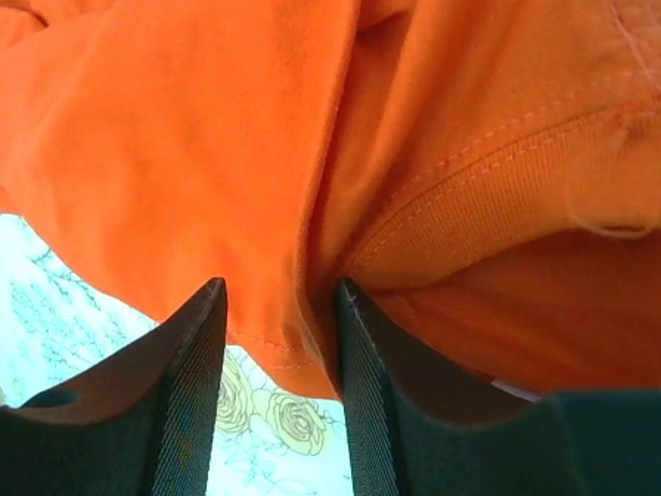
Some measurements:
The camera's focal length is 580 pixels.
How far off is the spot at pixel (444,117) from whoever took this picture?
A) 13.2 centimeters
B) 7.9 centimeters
A
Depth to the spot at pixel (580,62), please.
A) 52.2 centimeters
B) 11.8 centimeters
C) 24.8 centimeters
B
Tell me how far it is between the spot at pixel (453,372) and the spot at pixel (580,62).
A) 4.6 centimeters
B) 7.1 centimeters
B
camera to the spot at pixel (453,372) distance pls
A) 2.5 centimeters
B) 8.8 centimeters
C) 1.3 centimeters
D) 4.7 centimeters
B
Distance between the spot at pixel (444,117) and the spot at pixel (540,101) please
2.0 centimeters
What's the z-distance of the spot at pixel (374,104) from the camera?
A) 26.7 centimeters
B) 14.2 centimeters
B
